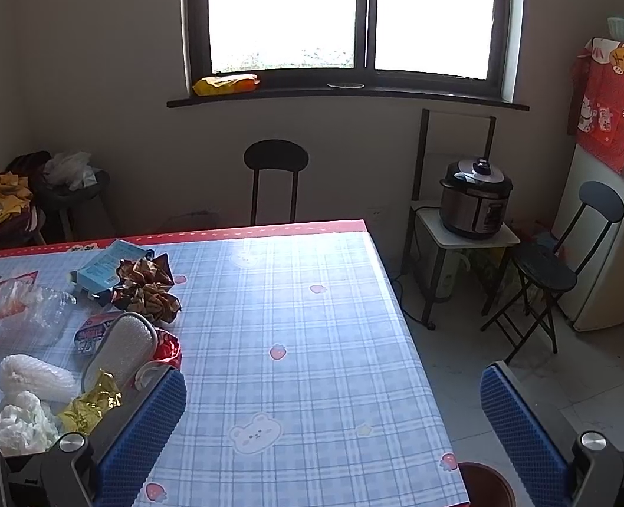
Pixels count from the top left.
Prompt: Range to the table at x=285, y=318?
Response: Approx. 589 mm

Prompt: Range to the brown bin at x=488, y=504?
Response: Approx. 716 mm

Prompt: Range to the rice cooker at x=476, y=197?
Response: Approx. 1219 mm

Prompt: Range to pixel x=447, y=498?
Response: Approx. 323 mm

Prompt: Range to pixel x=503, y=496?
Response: Approx. 676 mm

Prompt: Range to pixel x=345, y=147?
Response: Approx. 1471 mm

